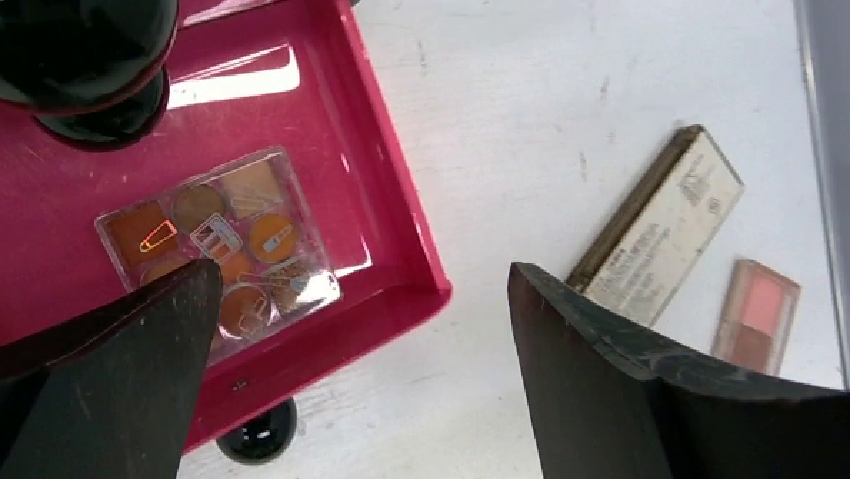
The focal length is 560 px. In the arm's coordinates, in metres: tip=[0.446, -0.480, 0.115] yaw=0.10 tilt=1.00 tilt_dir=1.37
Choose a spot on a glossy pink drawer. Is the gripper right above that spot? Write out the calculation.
Glossy pink drawer: at (365, 163)
Going straight down, the gripper lands at: (289, 263)
Error right in the picture: about 0.027 m
Error up in the picture: about 0.038 m
Picture right, in the arm's axes = (cos(yaw), sin(yaw)) = (cos(0.10), sin(0.10)) = (0.995, 0.100)
Picture up, in the arm's axes = (-sin(yaw), cos(yaw)) = (-0.100, 0.995)
Move = error right * picture right + error up * picture up = 0.027 * (0.995, 0.100) + 0.038 * (-0.100, 0.995) = (0.023, 0.041) m
New position = tip + move = (0.446, -0.480) + (0.023, 0.041) = (0.469, -0.439) m
Distance to move = sqrt(0.023^2 + 0.041^2) = 0.047 m
Lined up (within 0.02 m)? 0.047 >= 0.02, so no
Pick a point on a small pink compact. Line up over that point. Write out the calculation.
Small pink compact: at (757, 313)
Going straight down, the gripper lands at: (289, 263)
Error right in the picture: about 0.283 m
Error up in the picture: about -0.035 m
Picture right, in the arm's axes = (cos(yaw), sin(yaw)) = (cos(0.10), sin(0.10)) = (0.995, 0.100)
Picture up, in the arm's axes = (-sin(yaw), cos(yaw)) = (-0.100, 0.995)
Move = error right * picture right + error up * picture up = 0.283 * (0.995, 0.100) + (-0.035) * (-0.100, 0.995) = (0.285, -0.007) m
New position = tip + move = (0.446, -0.480) + (0.285, -0.007) = (0.731, -0.487) m
Distance to move = sqrt(0.285^2 + (-0.007)^2) = 0.285 m
Lined up before moving (within 0.02 m)? 0.285 >= 0.02, so no
